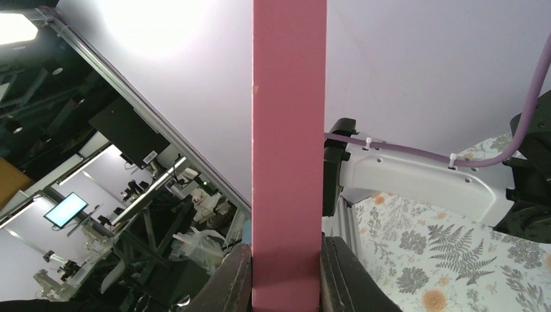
Which of the two, the spot at (291,167) or the lit screen at (65,209), is further from the camera?
[a] the lit screen at (65,209)
[b] the spot at (291,167)
a

From where the camera stands, is the spot at (70,142) or the spot at (313,166) closer?
[a] the spot at (313,166)
[b] the spot at (70,142)
a

Would you say the spot at (173,267) or the spot at (78,122) is farther from the camera?
[a] the spot at (173,267)
[b] the spot at (78,122)
b

How far would I have to move to get from the lit screen at (65,209) to the spot at (78,122) in a straight line?
[a] 0.40 metres
[b] 1.60 metres
[c] 0.80 metres
[d] 3.20 metres
b

Work out which of the spot at (82,118) and the spot at (381,27) is closer to the camera.
[a] the spot at (381,27)
[b] the spot at (82,118)
a

